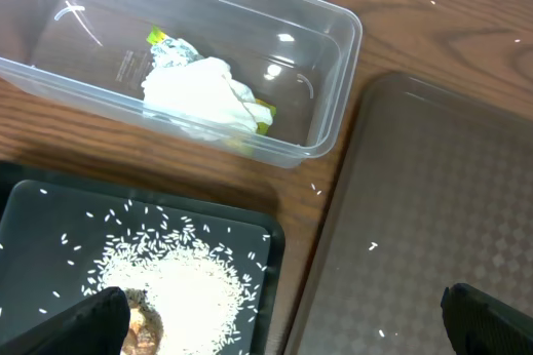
(1) remaining fingertip advance to the black tray located at 18,217?
Solution: approx. 7.6 inches
(2) depth from camera for the brown serving tray located at 474,190
Solution: approx. 14.5 inches
(3) Estimate how far the black tray located at 18,217 sits to the left or right of the gripper tips.
Solution: left: 9.8 inches
(4) Need the left-right offset of the brown serving tray located at 474,190 wrt the fingertips.
Solution: right: 8.2 inches
